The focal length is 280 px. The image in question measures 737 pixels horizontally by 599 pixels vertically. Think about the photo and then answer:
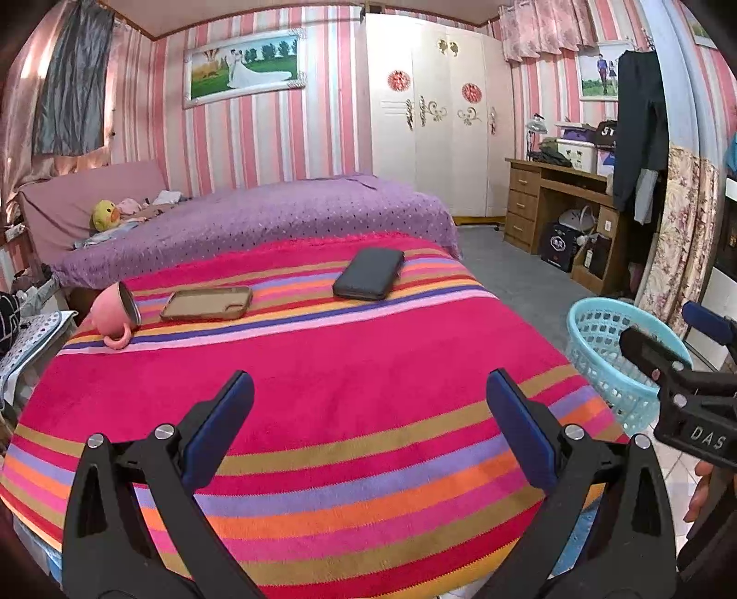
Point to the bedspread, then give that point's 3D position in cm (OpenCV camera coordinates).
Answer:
(322, 369), at (-4.5, 7.5, 27.4)

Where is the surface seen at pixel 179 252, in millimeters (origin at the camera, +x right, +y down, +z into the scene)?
(-772, -168, 975)

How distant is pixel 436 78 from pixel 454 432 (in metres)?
2.874

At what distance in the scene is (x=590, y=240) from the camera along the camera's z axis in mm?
1474

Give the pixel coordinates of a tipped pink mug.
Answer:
[113,316]

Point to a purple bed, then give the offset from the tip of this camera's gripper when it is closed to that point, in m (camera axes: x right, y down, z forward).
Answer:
(258, 217), offset (-0.455, -0.349, 0.957)

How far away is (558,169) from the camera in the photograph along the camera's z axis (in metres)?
1.530

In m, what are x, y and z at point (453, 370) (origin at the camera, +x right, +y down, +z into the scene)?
(0.084, 0.075, 0.264)

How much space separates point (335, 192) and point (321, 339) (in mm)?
1267

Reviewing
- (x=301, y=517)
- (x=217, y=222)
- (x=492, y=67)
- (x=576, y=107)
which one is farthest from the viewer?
(x=492, y=67)

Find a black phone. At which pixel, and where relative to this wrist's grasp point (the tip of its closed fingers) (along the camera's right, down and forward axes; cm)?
(368, 273), offset (0.1, -6.5, 30.3)

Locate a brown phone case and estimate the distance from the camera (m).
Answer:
(206,303), 0.391 m

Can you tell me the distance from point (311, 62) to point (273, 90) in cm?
50.3

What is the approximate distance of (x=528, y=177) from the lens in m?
1.855

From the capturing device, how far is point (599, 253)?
4.449 ft

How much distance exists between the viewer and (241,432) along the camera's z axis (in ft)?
0.659

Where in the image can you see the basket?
[603, 350]

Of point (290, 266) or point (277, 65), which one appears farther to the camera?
point (277, 65)

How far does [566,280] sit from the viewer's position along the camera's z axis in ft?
5.201

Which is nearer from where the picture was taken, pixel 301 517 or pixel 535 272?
pixel 301 517

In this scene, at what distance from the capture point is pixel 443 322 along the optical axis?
13.28 inches

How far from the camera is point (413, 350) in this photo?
0.295m

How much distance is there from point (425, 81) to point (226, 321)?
106.58 inches
